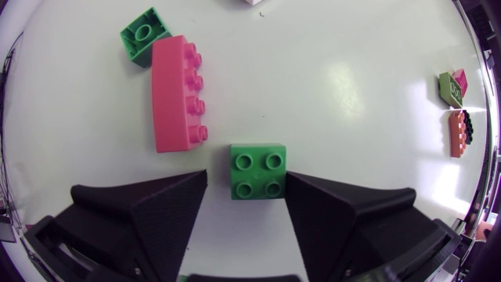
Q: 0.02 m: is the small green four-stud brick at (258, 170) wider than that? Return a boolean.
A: True
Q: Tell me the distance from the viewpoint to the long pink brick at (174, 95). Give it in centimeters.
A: Approximately 8.4 cm.
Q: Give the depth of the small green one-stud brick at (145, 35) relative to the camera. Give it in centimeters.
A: The depth is 10.2 cm.
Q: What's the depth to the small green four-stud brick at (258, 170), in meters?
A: Roughly 0.106 m.
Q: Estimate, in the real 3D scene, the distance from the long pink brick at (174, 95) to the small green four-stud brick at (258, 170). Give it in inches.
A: Around 2.6 in.
